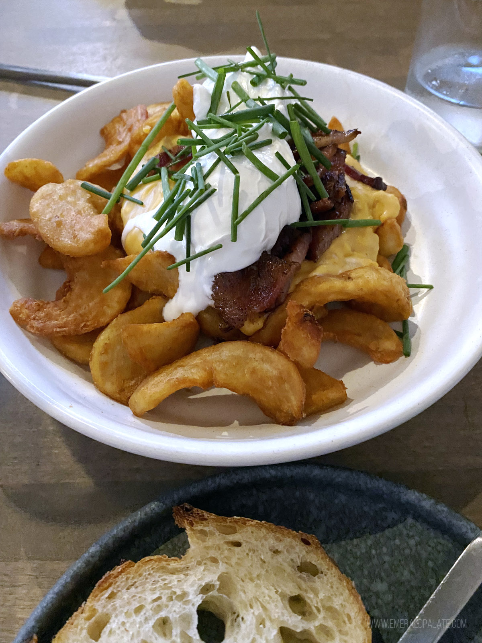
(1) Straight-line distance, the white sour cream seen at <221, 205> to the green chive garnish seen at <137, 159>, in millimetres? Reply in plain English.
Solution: The green chive garnish seen at <137, 159> lies at a distance from the white sour cream seen at <221, 205> of about 55 millimetres.
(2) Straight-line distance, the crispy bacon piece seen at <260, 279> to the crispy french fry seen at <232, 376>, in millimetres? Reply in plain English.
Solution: The crispy french fry seen at <232, 376> lies at a distance from the crispy bacon piece seen at <260, 279> of about 42 millimetres.
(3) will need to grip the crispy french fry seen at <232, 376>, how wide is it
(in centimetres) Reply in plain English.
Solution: Measured across, the crispy french fry seen at <232, 376> comes to 1.8 centimetres.
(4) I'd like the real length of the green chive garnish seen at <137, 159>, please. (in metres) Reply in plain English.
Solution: In real life, the green chive garnish seen at <137, 159> is about 0.058 metres long.
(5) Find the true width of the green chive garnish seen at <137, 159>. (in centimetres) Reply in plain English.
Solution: For the green chive garnish seen at <137, 159>, the width is 0.3 centimetres.
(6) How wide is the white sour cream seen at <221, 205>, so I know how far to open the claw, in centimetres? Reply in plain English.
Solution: The real width of the white sour cream seen at <221, 205> is roughly 6.4 centimetres.
